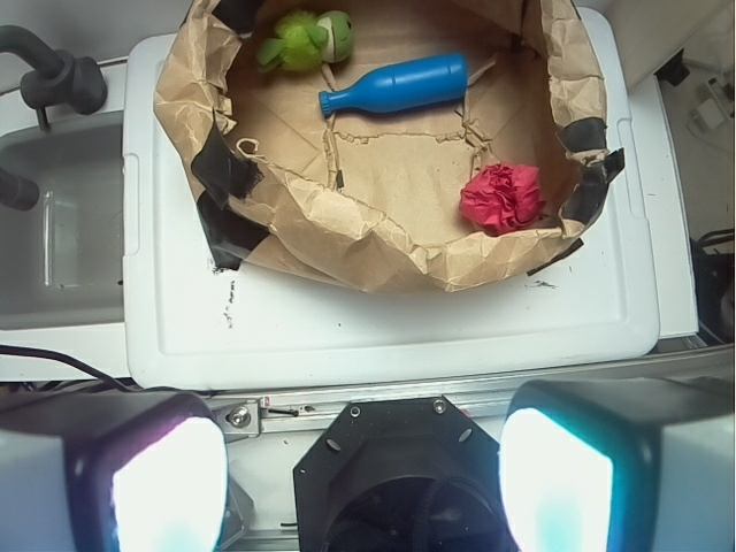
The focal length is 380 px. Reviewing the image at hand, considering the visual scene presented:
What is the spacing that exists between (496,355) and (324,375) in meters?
0.131

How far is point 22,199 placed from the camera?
0.311m

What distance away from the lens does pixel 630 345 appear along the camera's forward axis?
284 millimetres

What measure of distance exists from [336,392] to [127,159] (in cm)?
25.5

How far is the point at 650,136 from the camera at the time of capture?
296mm

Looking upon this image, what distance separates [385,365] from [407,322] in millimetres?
36

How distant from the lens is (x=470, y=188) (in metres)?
0.267

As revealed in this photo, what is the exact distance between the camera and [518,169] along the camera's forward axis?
0.250 meters

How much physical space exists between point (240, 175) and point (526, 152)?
22.0 centimetres

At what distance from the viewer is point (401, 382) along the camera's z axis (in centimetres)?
28.8

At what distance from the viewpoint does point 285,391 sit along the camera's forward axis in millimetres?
290

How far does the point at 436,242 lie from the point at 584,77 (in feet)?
0.462

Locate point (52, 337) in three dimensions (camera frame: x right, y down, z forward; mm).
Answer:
(-248, 47, 300)

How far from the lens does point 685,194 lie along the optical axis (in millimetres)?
295

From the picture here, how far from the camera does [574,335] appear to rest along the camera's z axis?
0.937ft

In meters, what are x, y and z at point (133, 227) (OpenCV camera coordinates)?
(-0.173, -0.044, 0.298)

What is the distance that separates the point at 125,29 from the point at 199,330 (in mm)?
261

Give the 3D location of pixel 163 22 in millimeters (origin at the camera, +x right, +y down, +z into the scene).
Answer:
(-155, -216, 297)
